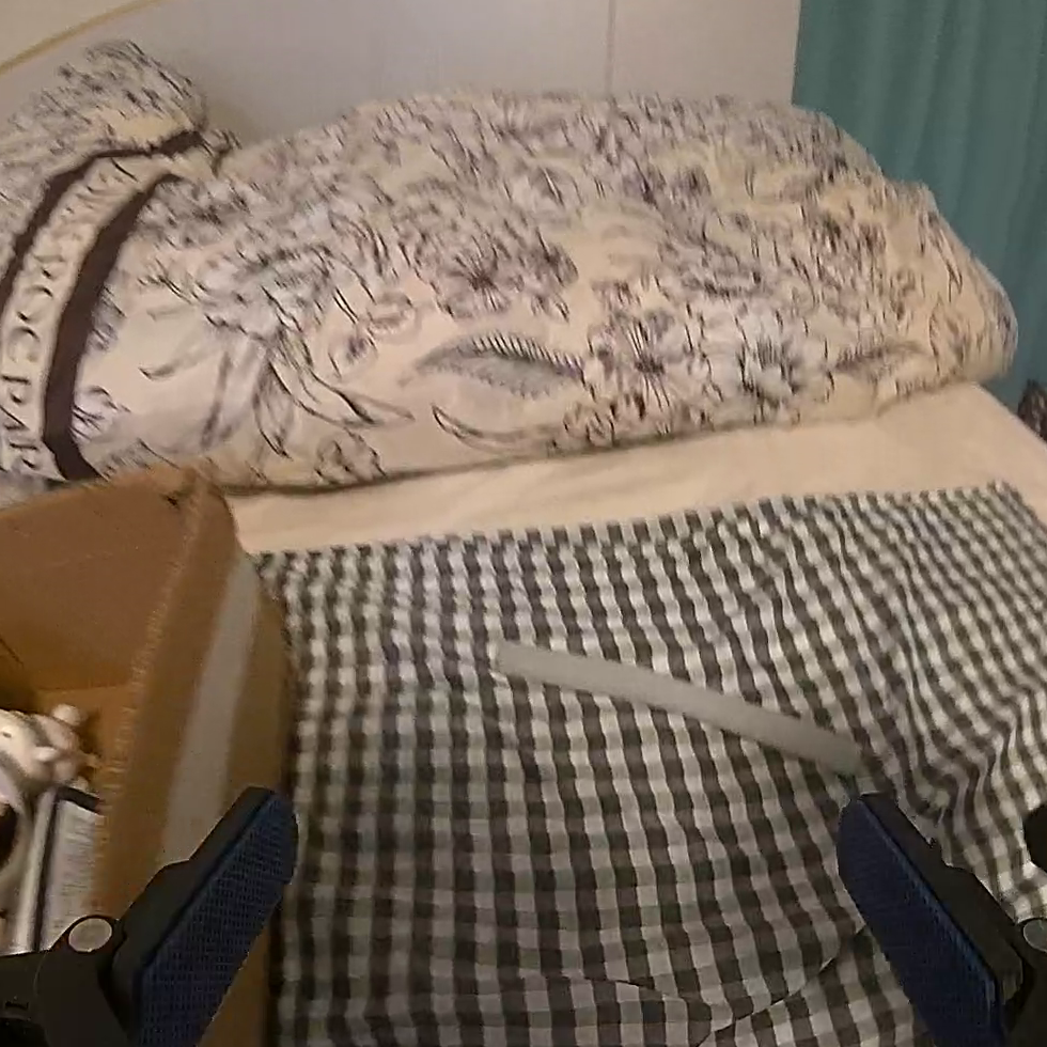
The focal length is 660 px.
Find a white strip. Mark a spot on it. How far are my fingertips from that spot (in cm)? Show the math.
Where the fingertips would meet: at (563, 782), depth ≈ 13.1 cm
White strip: at (795, 736), depth ≈ 34.5 cm
Forward = object depth - fingertip depth = 34.5 - 13.1 = 21.4 cm
Right of the fingertips ≈ 12.8 cm
Down from the fingertips ≈ 3.5 cm
Total distance = √(forward² + right² + down²) = √(21.4² + 12.8² + 3.5²) = 25.2 cm
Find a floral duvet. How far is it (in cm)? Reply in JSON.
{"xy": [463, 278], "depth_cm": 44.7}
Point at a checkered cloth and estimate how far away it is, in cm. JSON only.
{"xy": [588, 997], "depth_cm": 24.4}
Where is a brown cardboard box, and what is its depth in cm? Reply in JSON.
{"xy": [119, 602], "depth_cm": 30.7}
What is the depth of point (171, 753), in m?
0.191
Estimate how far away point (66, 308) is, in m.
0.361
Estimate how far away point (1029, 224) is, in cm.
106.7
